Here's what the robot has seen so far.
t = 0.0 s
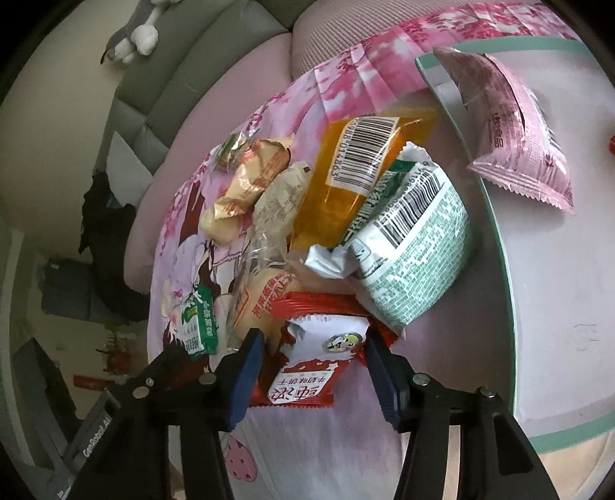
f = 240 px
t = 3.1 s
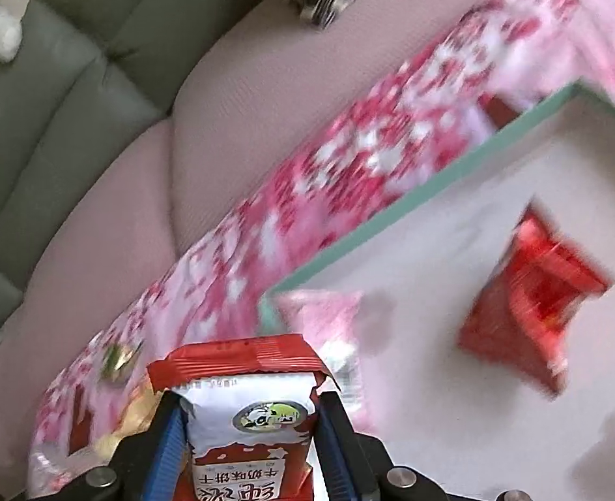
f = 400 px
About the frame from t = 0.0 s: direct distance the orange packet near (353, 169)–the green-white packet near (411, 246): 4.7 cm
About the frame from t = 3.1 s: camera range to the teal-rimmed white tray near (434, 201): 26.5 cm
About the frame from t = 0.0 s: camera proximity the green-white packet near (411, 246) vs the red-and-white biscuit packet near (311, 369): the green-white packet
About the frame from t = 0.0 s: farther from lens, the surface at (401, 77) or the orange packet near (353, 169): the surface at (401, 77)
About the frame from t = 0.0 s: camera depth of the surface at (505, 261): 6.5 cm
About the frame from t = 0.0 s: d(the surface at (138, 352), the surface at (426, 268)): 390.1 cm
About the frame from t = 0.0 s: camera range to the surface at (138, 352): 268.5 cm
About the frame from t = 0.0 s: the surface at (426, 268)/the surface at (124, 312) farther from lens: the surface at (124, 312)
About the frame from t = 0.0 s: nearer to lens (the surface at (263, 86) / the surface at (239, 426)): the surface at (239, 426)
